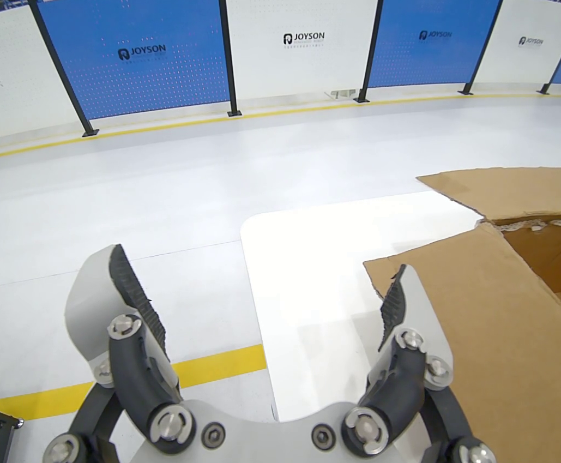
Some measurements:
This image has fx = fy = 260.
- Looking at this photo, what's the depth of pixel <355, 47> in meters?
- 2.68 meters
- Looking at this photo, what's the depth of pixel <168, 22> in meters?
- 2.14 meters
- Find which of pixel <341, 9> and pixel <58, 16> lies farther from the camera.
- pixel <341, 9>
